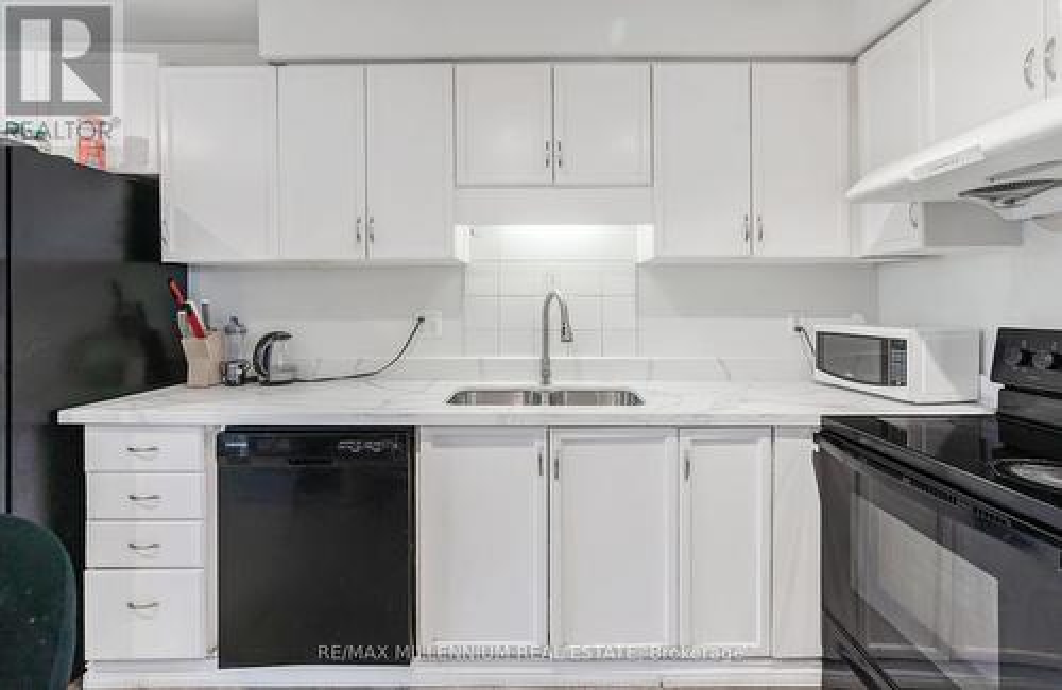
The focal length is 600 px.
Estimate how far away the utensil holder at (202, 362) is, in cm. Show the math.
Opposite edges: (209, 332), (209, 387)
Real size: about 21.6 cm
Size in pixels = 387 - 332 = 55 px
Depth = focal length * real size / size in pixels = 600 * 21.6 / 55 = 235.6 cm
